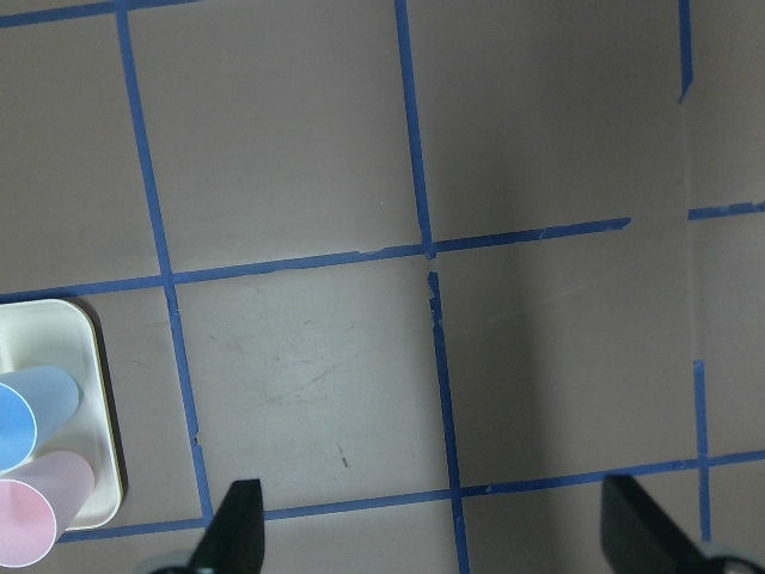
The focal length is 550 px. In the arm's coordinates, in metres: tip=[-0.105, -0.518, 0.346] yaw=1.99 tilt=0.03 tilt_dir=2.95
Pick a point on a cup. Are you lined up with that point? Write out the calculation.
Cup: pixel (46, 490)
Going straight down, the gripper lands at: (396, 316)
Gap right in the picture ≈ -0.297 m
Gap up in the picture ≈ -0.133 m
Picture right, in the arm's axes = (cos(yaw), sin(yaw)) = (cos(1.99), sin(1.99)) = (-0.407, 0.913)
Picture up, in the arm's axes = (-sin(yaw), cos(yaw)) = (-0.913, -0.407)
Move = gap right × picture right + gap up × picture up = -0.297 × (-0.407, 0.913) + (-0.133) × (-0.913, -0.407) = (0.242, -0.217) m
Goal = tip + move = (-0.105, -0.518) + (0.242, -0.217) = (0.137, -0.735) m
Distance to move = √(0.242² + (-0.217)²) = 0.325 m
Lined up (within 0.02 m)? 0.325 ≥ 0.02, so no
